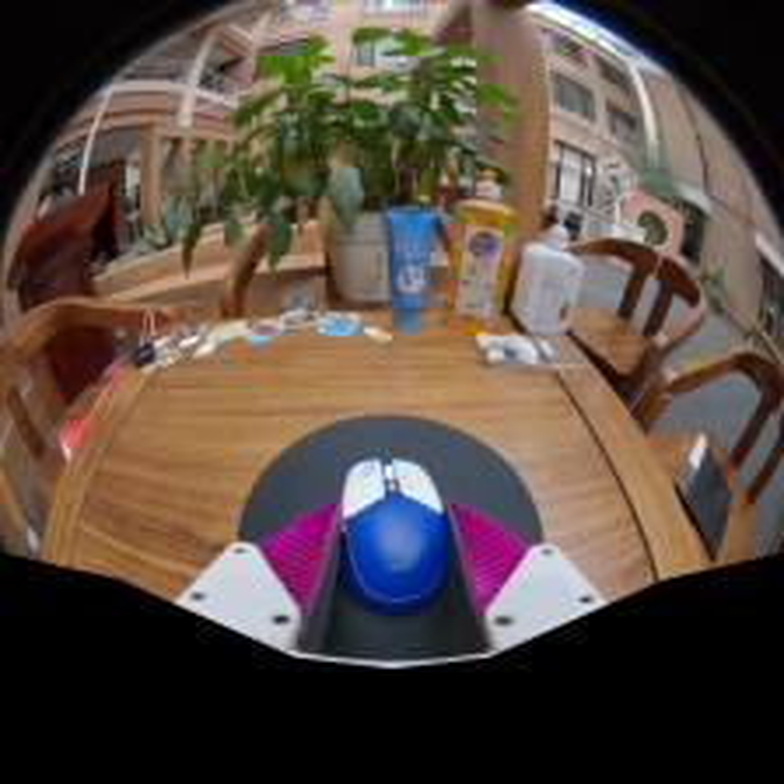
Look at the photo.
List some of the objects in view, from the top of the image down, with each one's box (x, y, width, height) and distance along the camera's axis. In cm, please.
orange liquid soap bottle: [441, 172, 77, 160]; 31.2 cm
blue tube: [385, 206, 53, 123]; 33.1 cm
white plastic bottle: [511, 224, 73, 108]; 35.9 cm
wooden chair: [570, 238, 137, 164]; 72.0 cm
small sticker: [318, 312, 42, 24]; 41.3 cm
black keychain: [133, 312, 25, 56]; 32.5 cm
small sticker: [280, 312, 42, 17]; 42.2 cm
small sticker: [245, 318, 35, 25]; 40.5 cm
small sticker: [206, 322, 39, 21]; 39.8 cm
clear plastic bag: [476, 332, 108, 39]; 35.0 cm
round black mouse pad: [238, 416, 304, 246]; 21.8 cm

